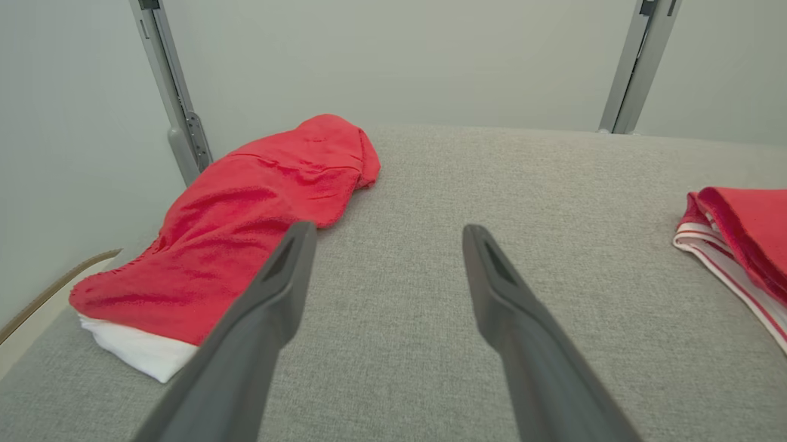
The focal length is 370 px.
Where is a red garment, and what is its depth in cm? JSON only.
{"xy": [208, 255], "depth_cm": 23.6}
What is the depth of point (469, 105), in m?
0.812
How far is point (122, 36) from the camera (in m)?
0.656
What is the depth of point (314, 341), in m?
0.220
